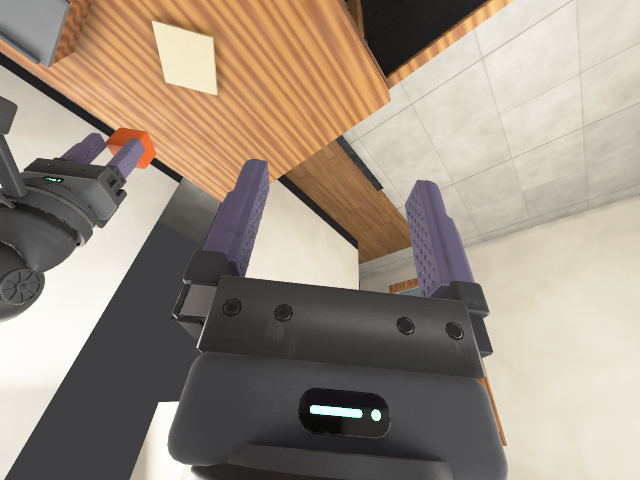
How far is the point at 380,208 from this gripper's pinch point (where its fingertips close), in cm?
233.5

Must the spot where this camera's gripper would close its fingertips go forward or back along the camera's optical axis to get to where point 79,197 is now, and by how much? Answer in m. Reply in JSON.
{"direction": "forward", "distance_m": 0.110}

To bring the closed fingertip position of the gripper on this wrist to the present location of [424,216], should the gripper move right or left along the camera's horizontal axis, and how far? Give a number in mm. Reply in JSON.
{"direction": "right", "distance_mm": 34}

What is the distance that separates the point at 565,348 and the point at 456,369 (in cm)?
265.4

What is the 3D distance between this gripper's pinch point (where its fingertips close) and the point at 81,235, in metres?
0.253

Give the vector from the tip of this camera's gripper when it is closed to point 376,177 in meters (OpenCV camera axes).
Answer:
(0.449, -0.480, 1.997)

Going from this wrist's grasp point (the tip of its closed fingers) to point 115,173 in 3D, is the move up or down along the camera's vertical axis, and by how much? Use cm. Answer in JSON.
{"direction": "up", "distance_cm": 4.1}

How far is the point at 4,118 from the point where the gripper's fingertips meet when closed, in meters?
0.238

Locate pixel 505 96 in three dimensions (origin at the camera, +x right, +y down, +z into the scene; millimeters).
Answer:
(1119, -865, 1578)

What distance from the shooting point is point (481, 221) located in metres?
2.444

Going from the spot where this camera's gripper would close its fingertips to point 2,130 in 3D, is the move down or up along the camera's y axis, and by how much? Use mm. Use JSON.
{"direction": "up", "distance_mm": 48}

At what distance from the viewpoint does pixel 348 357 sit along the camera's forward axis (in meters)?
0.061

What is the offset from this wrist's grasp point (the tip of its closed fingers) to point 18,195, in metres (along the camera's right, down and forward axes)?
(-0.246, -0.007, 0.078)

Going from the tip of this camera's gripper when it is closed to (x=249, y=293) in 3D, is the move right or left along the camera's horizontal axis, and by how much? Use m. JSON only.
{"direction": "left", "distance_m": 0.028}

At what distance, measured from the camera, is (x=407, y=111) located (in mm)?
1688

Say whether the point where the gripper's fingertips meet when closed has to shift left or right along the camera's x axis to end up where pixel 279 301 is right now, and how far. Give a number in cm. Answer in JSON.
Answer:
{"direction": "left", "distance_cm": 2.0}

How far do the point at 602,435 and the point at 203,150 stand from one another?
8.707ft

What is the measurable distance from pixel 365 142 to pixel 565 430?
7.662 feet

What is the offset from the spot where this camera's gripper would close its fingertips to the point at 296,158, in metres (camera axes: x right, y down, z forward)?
(-0.068, -0.174, 0.520)

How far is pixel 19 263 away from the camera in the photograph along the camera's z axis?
19.6 centimetres
